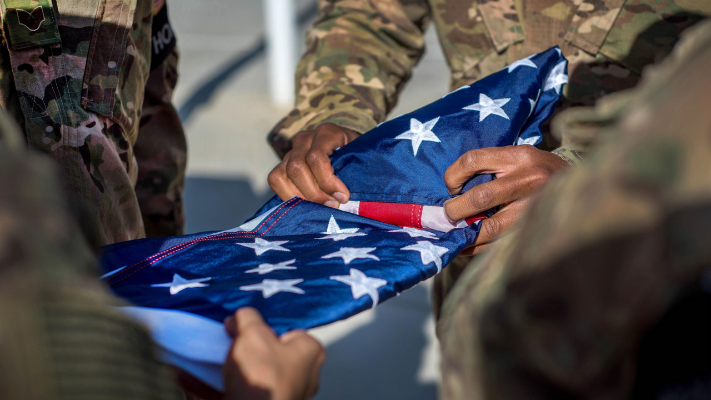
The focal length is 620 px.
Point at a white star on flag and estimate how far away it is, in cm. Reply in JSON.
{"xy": [275, 286], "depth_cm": 56.6}
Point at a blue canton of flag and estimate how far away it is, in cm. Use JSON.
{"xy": [354, 235], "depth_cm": 69.3}
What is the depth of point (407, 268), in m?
0.607
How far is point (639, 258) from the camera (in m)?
0.351
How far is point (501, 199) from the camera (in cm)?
68.5
